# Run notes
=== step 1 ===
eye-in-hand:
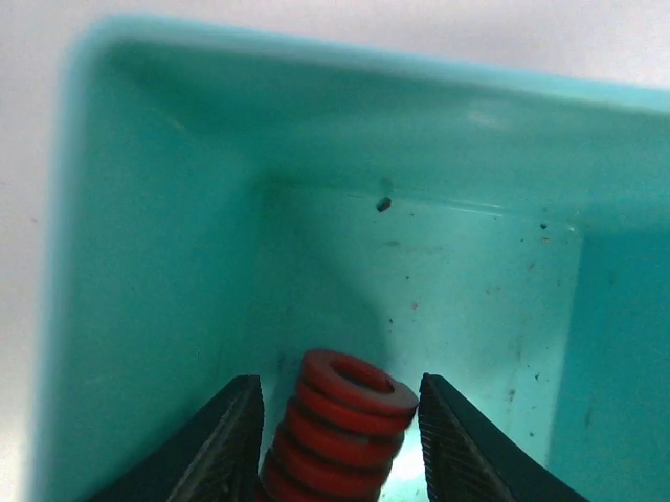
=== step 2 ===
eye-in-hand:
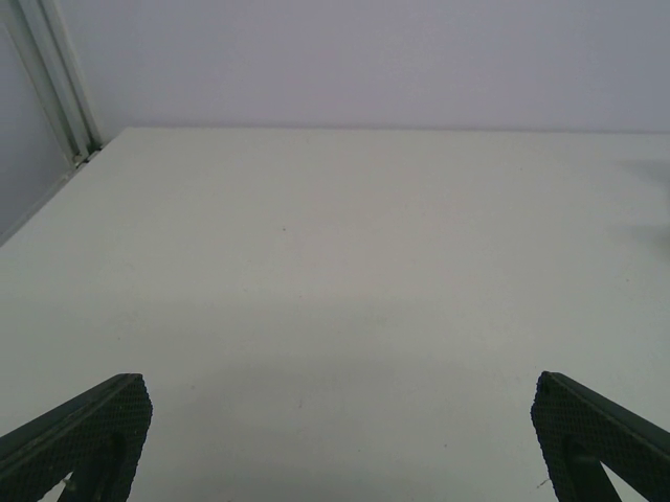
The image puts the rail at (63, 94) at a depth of 42.8 cm.
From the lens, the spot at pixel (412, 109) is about 45.2 cm away.
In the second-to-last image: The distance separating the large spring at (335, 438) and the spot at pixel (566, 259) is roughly 8.1 cm.
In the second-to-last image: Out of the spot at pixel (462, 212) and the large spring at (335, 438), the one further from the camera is the spot at pixel (462, 212).
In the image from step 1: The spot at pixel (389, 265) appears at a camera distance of 11.4 cm.
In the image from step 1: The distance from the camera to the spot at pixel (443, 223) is 11.3 cm.
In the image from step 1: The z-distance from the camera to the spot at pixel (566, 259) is 11.4 cm.
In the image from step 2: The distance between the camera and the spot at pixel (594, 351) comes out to 22.4 cm.
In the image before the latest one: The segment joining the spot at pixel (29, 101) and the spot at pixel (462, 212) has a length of 12.1 cm.
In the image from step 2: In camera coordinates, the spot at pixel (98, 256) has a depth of 28.6 cm.
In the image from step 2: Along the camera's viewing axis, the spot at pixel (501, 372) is 21.3 cm out.
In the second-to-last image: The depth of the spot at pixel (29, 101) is 11.0 cm.
